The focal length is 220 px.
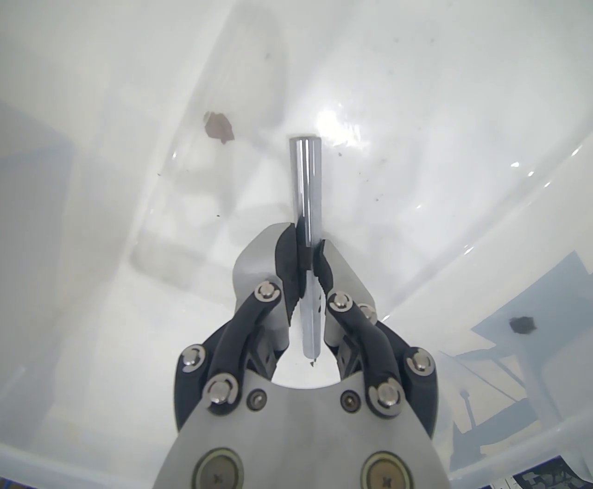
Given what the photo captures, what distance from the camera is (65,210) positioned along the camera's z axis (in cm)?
10.7

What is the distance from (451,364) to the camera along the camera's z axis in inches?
8.32

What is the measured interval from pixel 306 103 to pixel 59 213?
0.14 metres

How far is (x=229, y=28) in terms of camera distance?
0.267 ft

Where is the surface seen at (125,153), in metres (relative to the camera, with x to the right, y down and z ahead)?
(-0.078, -0.043, 0.101)

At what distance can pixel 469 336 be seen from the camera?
18.2cm

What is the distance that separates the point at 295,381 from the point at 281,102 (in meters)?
0.22

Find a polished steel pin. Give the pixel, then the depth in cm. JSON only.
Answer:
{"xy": [305, 185], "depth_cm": 11.3}

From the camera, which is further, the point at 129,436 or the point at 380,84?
the point at 129,436

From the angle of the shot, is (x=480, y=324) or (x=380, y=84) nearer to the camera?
(x=380, y=84)

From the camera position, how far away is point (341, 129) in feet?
0.34

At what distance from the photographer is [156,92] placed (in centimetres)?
9.0

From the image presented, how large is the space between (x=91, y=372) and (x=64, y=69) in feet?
0.74

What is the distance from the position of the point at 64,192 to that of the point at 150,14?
0.09m

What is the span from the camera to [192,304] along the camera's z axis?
0.15m

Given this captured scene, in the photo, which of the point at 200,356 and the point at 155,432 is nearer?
the point at 200,356

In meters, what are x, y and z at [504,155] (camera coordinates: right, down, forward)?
(0.109, -0.046, 0.106)

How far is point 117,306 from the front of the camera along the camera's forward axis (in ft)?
0.47
